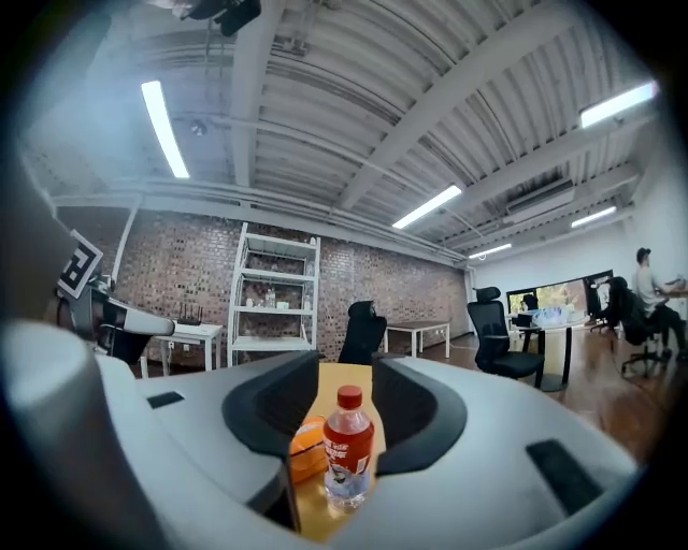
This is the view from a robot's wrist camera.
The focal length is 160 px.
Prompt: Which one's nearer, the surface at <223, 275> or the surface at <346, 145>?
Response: the surface at <346, 145>

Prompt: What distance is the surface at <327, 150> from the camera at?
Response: 1.74 meters

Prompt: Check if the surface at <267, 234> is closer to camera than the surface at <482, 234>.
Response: yes

